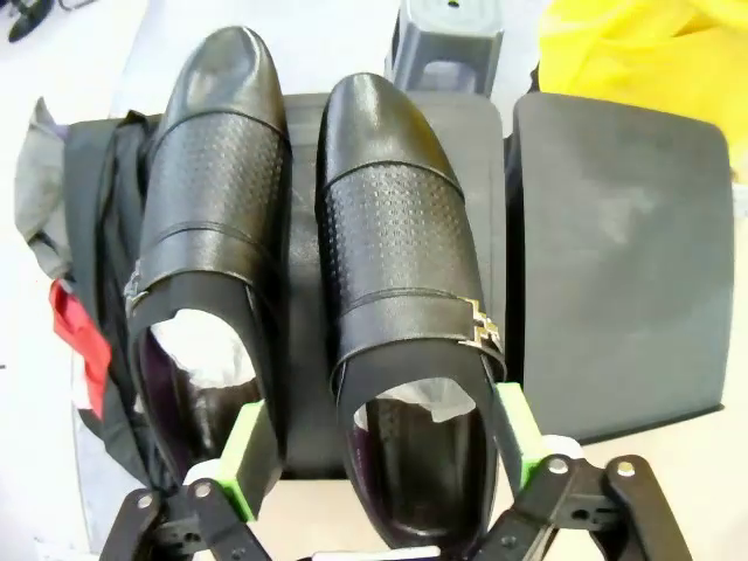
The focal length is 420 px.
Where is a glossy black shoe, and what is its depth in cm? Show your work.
Position in the image: (401, 279)
Edge pixels: (330, 321), (480, 307)
Size in the image = √((480 - 330)² + (321 - 307)²) = 151 px
Actual size ≈ 6.9 cm
Distance = focal length · actual size / size in the image = 420 · 6.9 / 151 = 19.2 cm
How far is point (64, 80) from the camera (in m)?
1.43
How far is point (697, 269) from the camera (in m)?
0.27
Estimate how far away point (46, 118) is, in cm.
51.8
